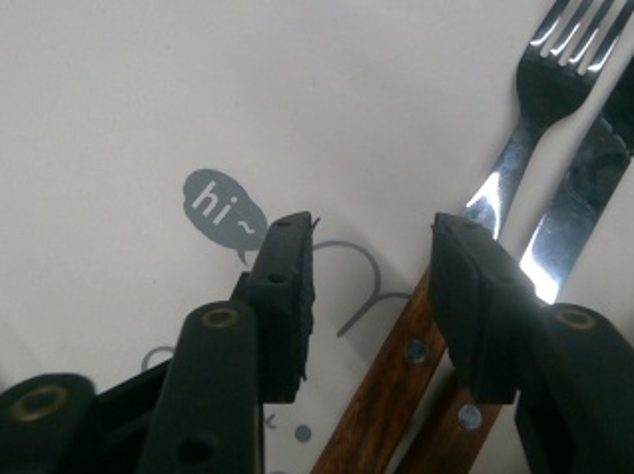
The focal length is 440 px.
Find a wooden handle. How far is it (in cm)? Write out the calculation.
Position in the image: (371, 425)
Opposite edges: (368, 373), (417, 400)
Size in pixels = sqrt((417 - 368)^2 + (400 - 373)^2) = 56 px
Physical size ≈ 1.4 cm
Distance from the camera = focal length * physical size / size in pixels = 440 * 1.4 / 56 = 11.0 cm
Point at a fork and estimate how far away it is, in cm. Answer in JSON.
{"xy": [555, 84], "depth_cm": 13.6}
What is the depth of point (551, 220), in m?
0.12
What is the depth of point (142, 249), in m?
0.13
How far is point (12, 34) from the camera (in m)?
0.15
